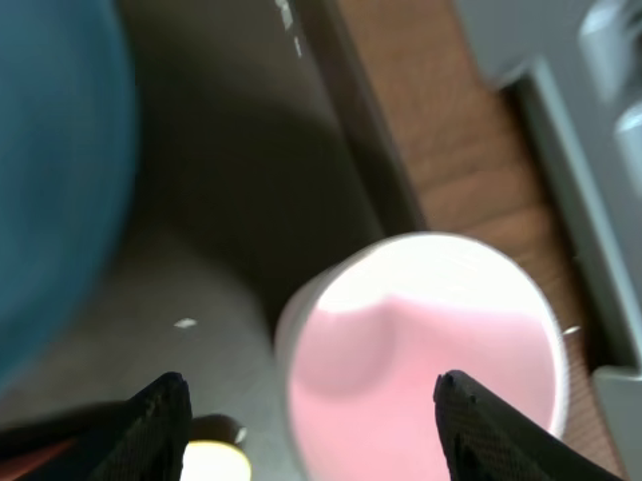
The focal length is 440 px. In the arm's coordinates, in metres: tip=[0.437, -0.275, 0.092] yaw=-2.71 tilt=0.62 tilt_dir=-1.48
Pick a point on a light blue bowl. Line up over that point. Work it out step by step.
Light blue bowl: at (7, 120)
Where the gripper would land: (256, 347)
Error right in the picture ≈ -0.098 m
Error up in the picture ≈ 0.087 m
Picture right, in the arm's axes = (cos(yaw), sin(yaw)) = (cos(-2.71), sin(-2.71)) = (-0.908, -0.418)
Picture up, in the arm's axes = (-sin(yaw), cos(yaw)) = (0.418, -0.908)
Move = error right × picture right + error up × picture up = -0.098 × (-0.908, -0.418) + 0.087 × (0.418, -0.908) = (0.125, -0.038) m
Goal = tip + move = (0.437, -0.275) + (0.125, -0.038) = (0.562, -0.313) m
Distance to move = √(0.125² + (-0.038)²) = 0.131 m
Lined up before moving (within 0.02 m)? 0.131 ≥ 0.02, so no
